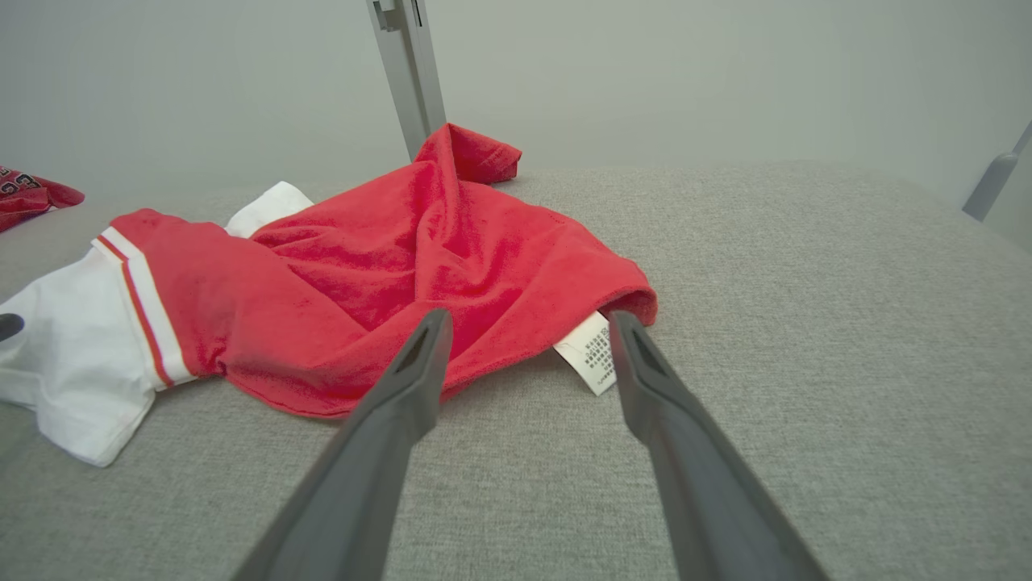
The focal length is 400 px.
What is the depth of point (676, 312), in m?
0.21
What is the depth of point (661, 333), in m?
0.20
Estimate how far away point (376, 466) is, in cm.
6.6
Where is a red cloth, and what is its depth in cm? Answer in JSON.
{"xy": [295, 303], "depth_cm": 18.6}
